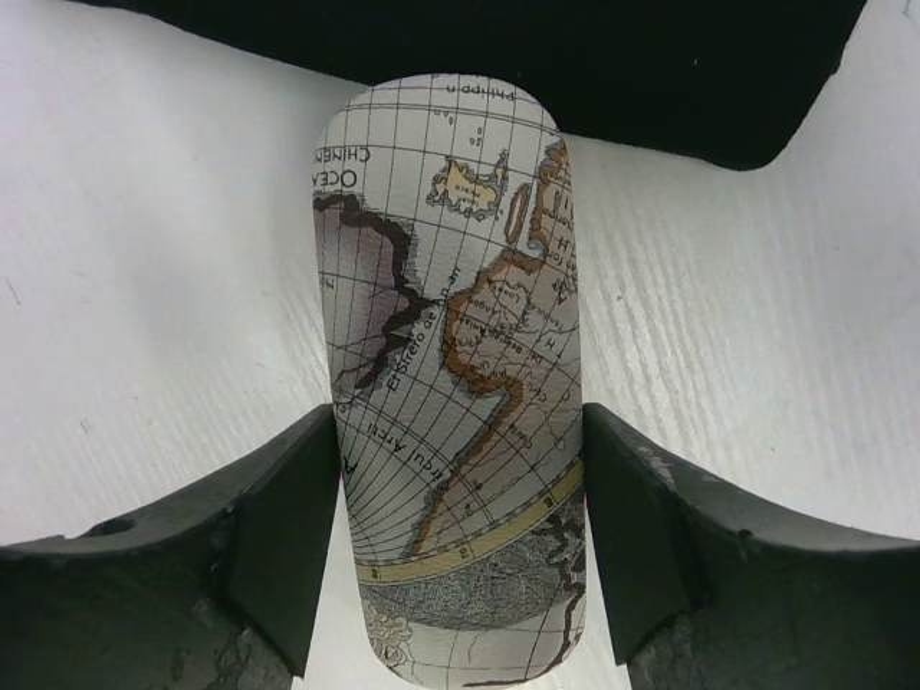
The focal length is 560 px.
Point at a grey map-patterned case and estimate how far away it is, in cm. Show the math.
Position in the image: (446, 243)
Edge pixels: (333, 390), (579, 372)
Apparent span = sqrt((579 - 333)**2 + (390 - 372)**2) = 247 px
True span ~ 5.4 cm
Depth = focal length * true span / apparent span = 560 * 5.4 / 247 = 12.2 cm
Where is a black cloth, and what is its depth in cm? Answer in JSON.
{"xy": [710, 79], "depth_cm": 12.6}
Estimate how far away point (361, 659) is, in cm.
18.0
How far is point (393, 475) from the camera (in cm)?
12.2
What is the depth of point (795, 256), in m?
0.150
